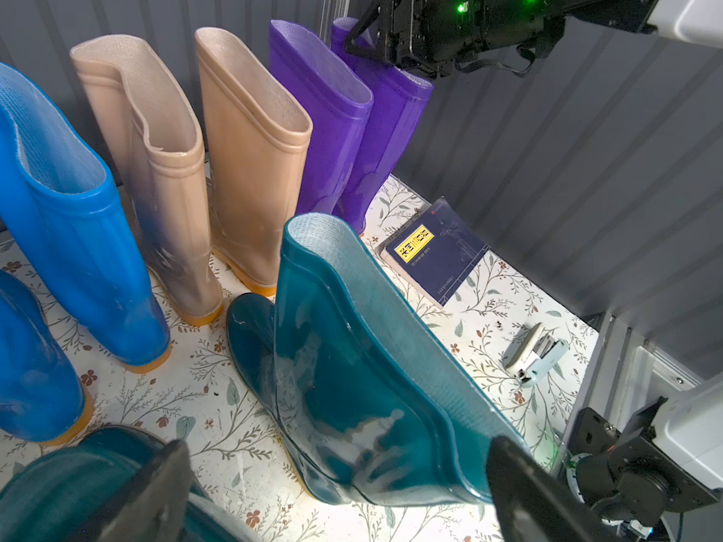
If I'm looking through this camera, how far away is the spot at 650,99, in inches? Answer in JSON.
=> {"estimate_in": 17.8}
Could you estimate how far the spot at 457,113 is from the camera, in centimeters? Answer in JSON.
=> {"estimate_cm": 61.1}
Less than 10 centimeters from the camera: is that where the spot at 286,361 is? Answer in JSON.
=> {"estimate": false}
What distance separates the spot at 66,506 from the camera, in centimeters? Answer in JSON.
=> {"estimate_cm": 9.8}
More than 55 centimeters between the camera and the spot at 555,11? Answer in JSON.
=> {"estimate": false}
